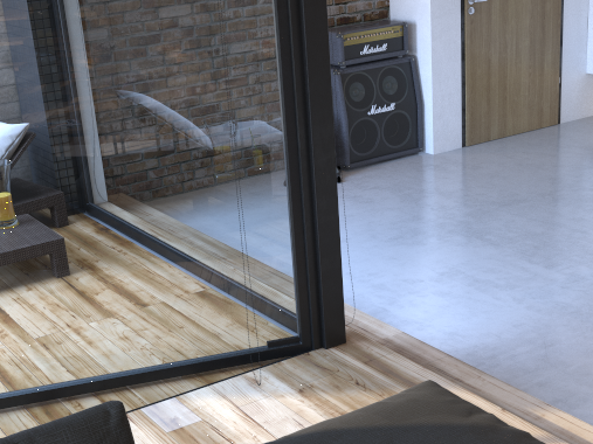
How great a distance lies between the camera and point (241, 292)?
3962 mm

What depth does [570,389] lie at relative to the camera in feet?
13.2

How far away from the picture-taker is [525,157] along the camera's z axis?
737 centimetres

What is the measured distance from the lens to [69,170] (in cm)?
366

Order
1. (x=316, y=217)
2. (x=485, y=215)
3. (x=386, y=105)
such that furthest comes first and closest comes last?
(x=386, y=105) → (x=485, y=215) → (x=316, y=217)

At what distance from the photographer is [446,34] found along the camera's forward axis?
7.42 m

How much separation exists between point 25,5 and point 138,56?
1.32 feet

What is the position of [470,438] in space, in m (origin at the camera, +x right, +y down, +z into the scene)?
(0.45, 0.55, 2.61)

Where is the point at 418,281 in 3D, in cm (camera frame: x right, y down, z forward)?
(62, 30, 525)

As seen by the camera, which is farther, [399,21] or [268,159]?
[399,21]

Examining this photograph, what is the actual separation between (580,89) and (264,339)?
5.07 meters

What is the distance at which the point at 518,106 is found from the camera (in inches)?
313

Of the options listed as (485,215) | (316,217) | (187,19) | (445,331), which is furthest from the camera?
(485,215)

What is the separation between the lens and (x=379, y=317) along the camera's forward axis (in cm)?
485

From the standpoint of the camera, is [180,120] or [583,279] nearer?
[180,120]

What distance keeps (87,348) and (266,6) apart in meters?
1.41

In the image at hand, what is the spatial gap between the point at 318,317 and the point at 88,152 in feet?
3.58

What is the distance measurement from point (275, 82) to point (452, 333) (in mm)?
1516

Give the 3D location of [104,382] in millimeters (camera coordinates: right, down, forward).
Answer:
(-726, 608, 3890)

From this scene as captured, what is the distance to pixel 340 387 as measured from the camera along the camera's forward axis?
3.75 m

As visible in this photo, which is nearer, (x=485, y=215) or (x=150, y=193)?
(x=150, y=193)

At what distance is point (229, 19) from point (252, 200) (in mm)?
656

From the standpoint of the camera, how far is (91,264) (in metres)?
3.77
